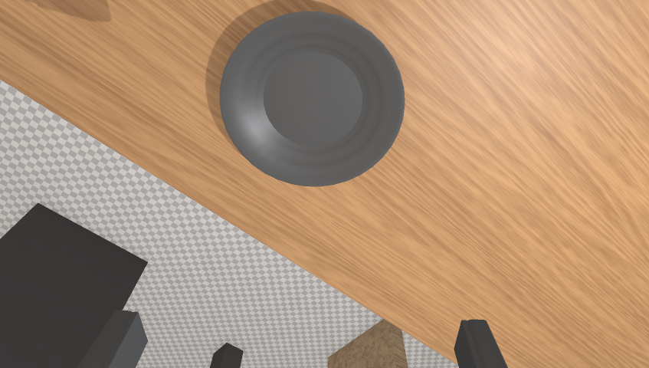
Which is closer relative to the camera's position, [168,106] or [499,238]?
[168,106]

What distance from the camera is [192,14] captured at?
30.2 cm

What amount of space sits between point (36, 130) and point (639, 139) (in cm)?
160.5

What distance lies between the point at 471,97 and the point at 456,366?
204.6cm

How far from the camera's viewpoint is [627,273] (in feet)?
1.433

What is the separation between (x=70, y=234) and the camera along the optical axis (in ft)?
5.030

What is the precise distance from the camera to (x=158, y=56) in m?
0.319

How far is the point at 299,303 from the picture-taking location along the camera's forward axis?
1.812m

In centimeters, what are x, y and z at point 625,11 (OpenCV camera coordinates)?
(21.8, -12.5, 29.6)

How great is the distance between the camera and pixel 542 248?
16.53 inches

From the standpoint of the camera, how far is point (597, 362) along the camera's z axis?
52.2cm

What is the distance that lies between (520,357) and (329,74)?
43.9 centimetres

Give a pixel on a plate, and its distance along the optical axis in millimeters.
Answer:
(312, 98), 332 millimeters

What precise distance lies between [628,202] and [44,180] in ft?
5.564

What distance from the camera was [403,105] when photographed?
1.042 ft

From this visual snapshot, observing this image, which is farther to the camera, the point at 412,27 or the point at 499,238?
the point at 499,238

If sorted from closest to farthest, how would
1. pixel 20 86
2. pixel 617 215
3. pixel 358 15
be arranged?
pixel 358 15 < pixel 20 86 < pixel 617 215

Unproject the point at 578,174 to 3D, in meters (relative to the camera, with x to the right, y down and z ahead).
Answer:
(0.231, -0.009, 0.371)
